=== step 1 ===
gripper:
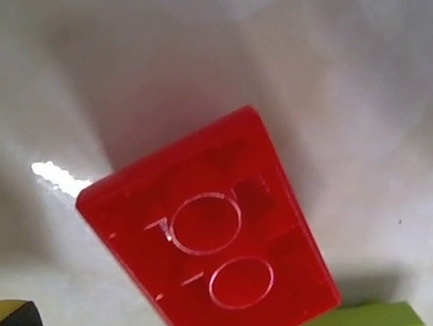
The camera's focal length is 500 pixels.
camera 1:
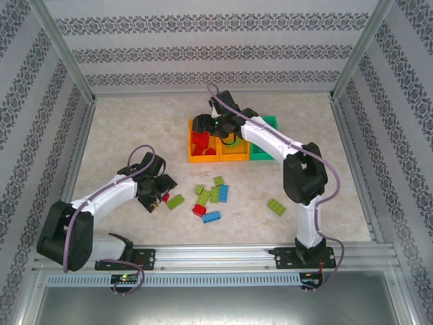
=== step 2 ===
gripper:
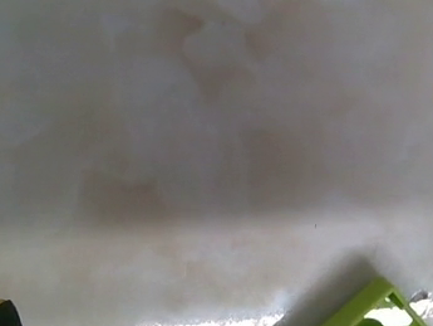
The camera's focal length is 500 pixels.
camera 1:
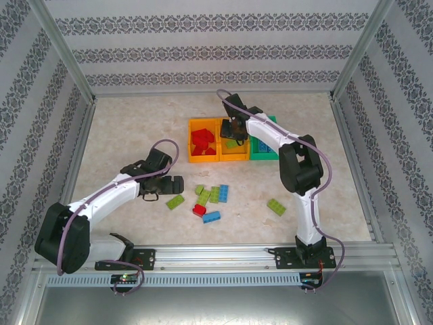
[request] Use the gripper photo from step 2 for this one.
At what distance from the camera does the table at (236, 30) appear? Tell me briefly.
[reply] 13.7 cm, roughly.
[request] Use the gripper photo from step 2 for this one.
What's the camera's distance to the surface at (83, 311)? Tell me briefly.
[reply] About 14.5 cm.
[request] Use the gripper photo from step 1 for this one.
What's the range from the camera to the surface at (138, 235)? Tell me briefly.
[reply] Maybe 8.5 cm.
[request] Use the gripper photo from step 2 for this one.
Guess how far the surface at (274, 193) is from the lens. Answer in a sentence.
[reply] The depth is 14.4 cm.
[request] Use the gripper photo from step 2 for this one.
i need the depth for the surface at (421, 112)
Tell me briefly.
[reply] Roughly 14.3 cm from the viewpoint.
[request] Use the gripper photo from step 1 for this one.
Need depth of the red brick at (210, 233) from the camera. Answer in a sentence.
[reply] The red brick at (210, 233) sits about 8.8 cm away.
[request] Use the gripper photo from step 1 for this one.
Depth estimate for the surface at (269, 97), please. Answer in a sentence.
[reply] I'd say 10.1 cm.
